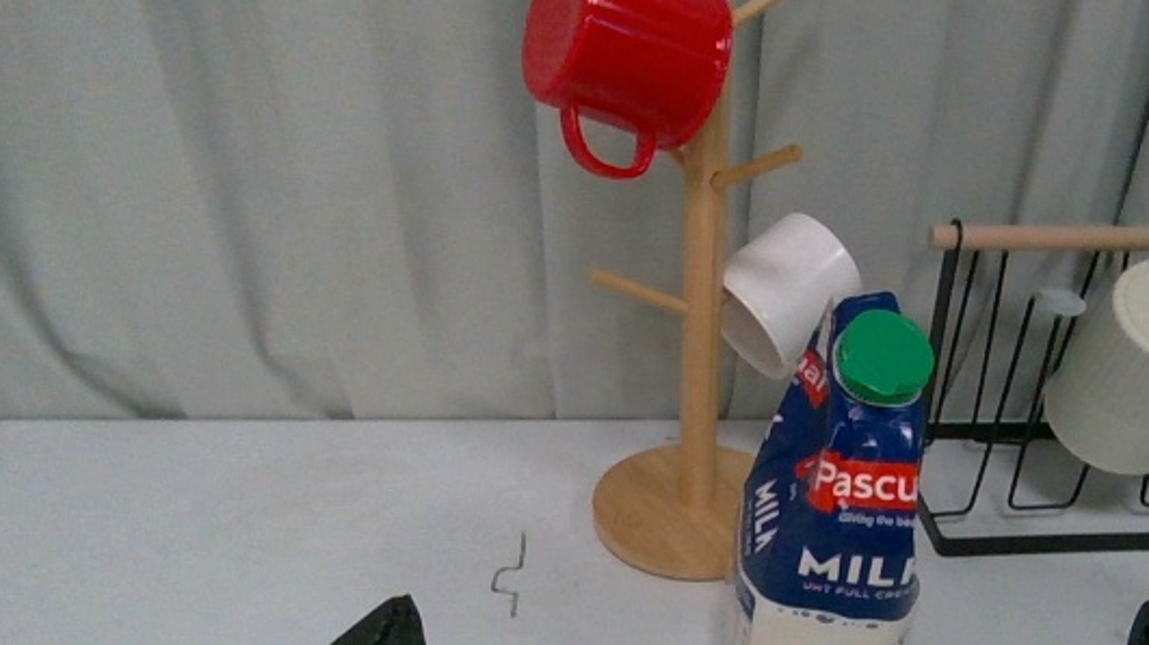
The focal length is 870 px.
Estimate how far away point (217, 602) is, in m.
0.467
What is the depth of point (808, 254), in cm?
46.5
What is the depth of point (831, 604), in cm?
29.2
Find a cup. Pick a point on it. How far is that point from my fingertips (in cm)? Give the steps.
Where the fingertips would meet: pixel (757, 606), depth ≈ 10.2 cm
Cup: pixel (626, 42), depth ≈ 34.7 cm
Forward = object depth − fingertip depth = 34.7 − 10.2 = 24.5 cm
Right of the fingertips ≈ -3.1 cm
Down from the fingertips ≈ -17.5 cm
Distance = √(forward² + right² + down²) = √(24.5² + (-3.1)² + (-17.5)²) = 30.3 cm
